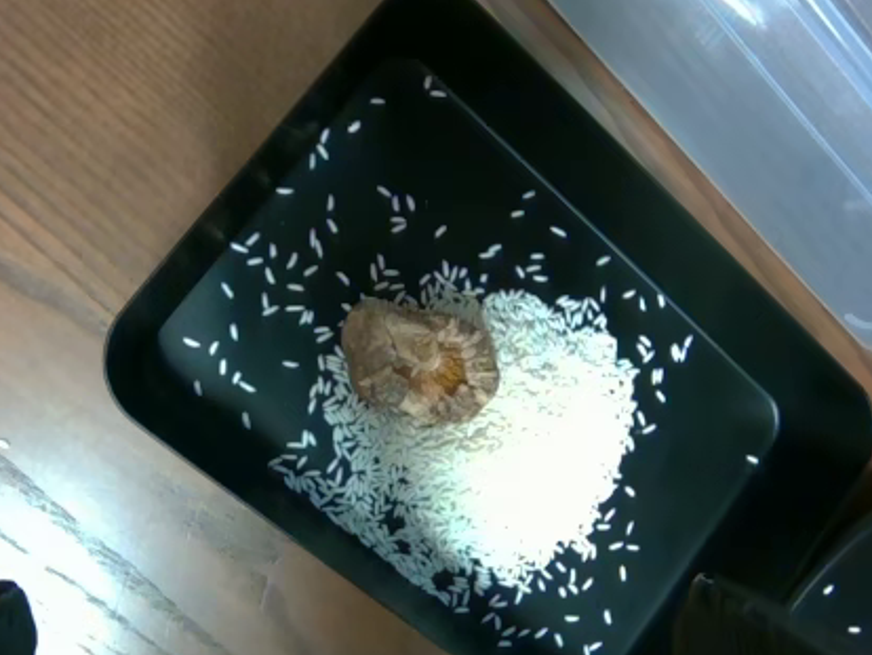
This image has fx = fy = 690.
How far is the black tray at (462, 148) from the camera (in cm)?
29.6
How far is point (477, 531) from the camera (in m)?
0.29
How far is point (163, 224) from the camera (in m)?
0.26
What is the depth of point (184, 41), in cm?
26.0
